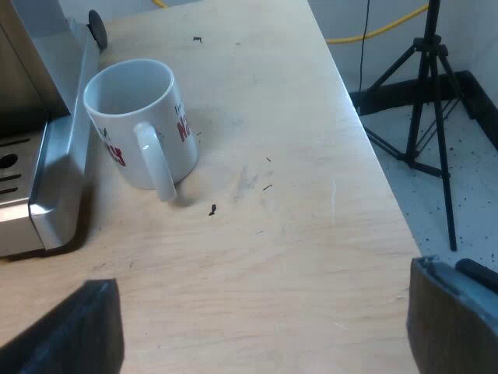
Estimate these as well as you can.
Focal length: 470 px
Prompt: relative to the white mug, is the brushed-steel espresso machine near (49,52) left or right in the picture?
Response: Left.

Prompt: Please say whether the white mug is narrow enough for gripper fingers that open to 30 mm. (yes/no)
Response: No.

